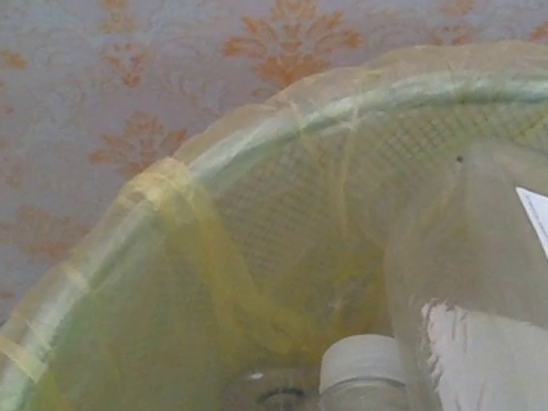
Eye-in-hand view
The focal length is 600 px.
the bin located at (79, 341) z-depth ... 0.126 m.
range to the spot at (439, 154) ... 0.164 m.
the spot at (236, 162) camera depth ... 0.149 m.
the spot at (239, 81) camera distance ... 0.283 m.
